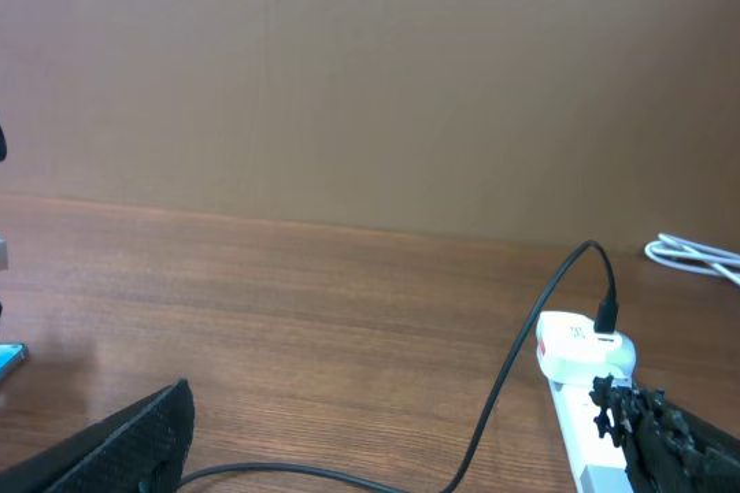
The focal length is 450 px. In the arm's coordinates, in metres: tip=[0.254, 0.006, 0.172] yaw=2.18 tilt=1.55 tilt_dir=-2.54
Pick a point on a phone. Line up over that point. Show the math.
Phone: at (8, 354)
Spot straight below the gripper: below the image
Gap right in the image ≈ -0.299 m
Gap up in the image ≈ 0.201 m
Image right, in the arm's axes = (cos(yaw), sin(yaw)) = (cos(2.18), sin(2.18)) = (-0.572, 0.820)
Image up, in the arm's axes = (-sin(yaw), cos(yaw)) = (-0.820, -0.572)
Move = gap right × image right + gap up × image up = -0.299 × (-0.572, 0.820) + 0.201 × (-0.820, -0.572) = (0.006, -0.360) m
New position = tip + move = (0.254, 0.006) + (0.006, -0.360) = (0.260, -0.354) m
Length of the move = √(0.006² + (-0.360)²) = 0.360 m
Lined up before the move (within 0.02 m)? 0.360 ≥ 0.02, so no
